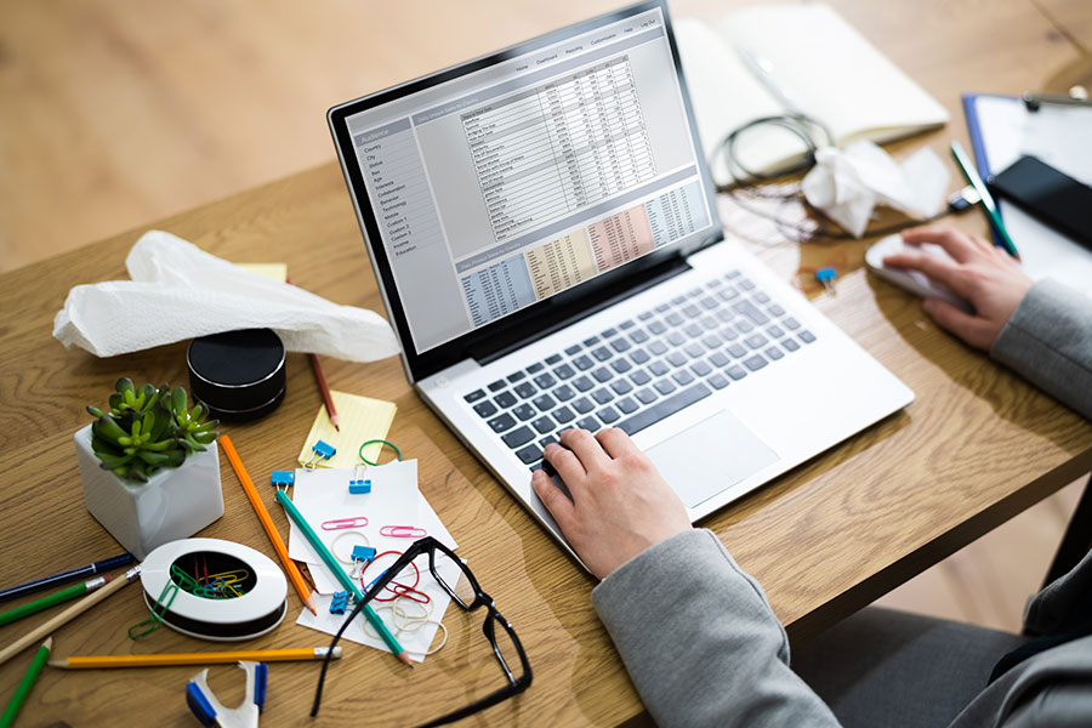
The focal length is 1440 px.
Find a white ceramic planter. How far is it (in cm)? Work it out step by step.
Position in the image: (152, 499)
Edges: (84, 493), (222, 505)
Apparent size = √((222 - 84)² + (505 - 493)²) = 139 px
Physical size ≈ 8.6 cm
Depth = focal length · physical size / apparent size = 1440 · 8.6 / 139 = 89.1 cm
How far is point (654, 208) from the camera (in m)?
1.066
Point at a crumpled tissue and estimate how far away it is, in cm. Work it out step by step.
Position in the image: (209, 308)
Edges: (68, 294), (388, 325)
Apparent size = √((388 - 68)² + (325 - 294)²) = 321 px
Physical size ≈ 22.4 cm
Depth = focal length · physical size / apparent size = 1440 · 22.4 / 321 = 100.5 cm
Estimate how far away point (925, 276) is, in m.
1.099
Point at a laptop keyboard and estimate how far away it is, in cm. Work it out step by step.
Position in the image: (643, 368)
Edges: (488, 424), (786, 314)
Apparent size = √((786 - 488)² + (424 - 314)²) = 318 px
Physical size ≈ 22.6 cm
Depth = focal length · physical size / apparent size = 1440 · 22.6 / 318 = 102.3 cm
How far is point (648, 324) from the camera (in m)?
1.051
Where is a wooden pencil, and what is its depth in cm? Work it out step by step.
Position in the image: (197, 659)
Edges: (49, 664), (340, 652)
Apparent size = √((340 - 49)² + (664 - 652)²) = 291 px
Physical size ≈ 17.4 cm
Depth = focal length · physical size / apparent size = 1440 · 17.4 / 291 = 86.1 cm
